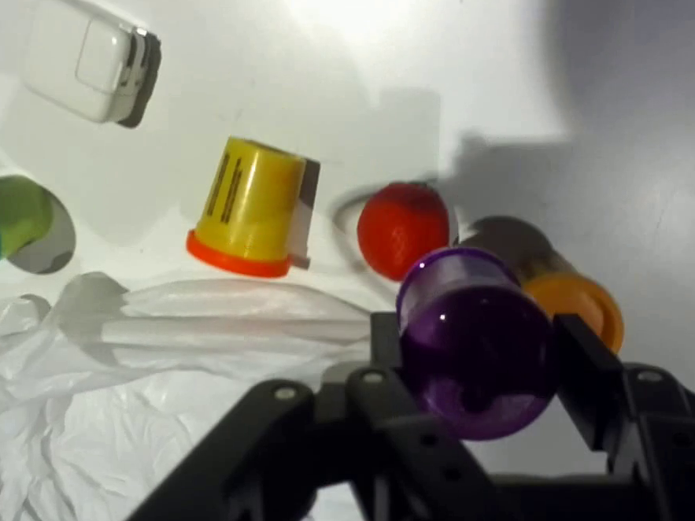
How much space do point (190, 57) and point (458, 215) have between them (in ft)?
0.505

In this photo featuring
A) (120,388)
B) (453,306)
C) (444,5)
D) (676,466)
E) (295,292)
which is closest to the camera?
(676,466)

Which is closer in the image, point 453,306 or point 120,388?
point 453,306

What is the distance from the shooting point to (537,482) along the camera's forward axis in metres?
0.095

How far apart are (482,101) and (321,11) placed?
8.6cm

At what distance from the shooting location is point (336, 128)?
0.944ft

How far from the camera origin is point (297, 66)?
281 millimetres

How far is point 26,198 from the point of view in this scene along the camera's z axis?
30.5 cm

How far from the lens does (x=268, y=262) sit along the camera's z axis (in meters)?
0.270

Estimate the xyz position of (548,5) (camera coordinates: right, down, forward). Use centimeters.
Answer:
(8.9, -11.3, 25.4)

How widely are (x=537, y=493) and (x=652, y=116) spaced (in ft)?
0.750

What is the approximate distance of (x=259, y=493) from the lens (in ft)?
0.322

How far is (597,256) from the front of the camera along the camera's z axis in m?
0.288

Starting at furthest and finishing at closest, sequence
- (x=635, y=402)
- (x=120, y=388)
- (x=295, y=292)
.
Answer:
1. (x=120, y=388)
2. (x=295, y=292)
3. (x=635, y=402)

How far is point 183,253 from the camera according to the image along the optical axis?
12.77 inches

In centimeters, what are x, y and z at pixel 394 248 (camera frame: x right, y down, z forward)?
(2.1, -0.5, 25.4)

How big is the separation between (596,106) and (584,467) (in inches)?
8.12

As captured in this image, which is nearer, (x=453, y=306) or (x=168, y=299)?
(x=453, y=306)

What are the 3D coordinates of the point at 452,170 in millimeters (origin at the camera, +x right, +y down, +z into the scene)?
(52, -45, 285)

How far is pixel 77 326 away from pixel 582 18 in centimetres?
26.9

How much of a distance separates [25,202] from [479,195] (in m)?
0.231

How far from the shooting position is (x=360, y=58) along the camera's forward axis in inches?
10.82

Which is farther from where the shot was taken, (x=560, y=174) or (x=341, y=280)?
(x=341, y=280)
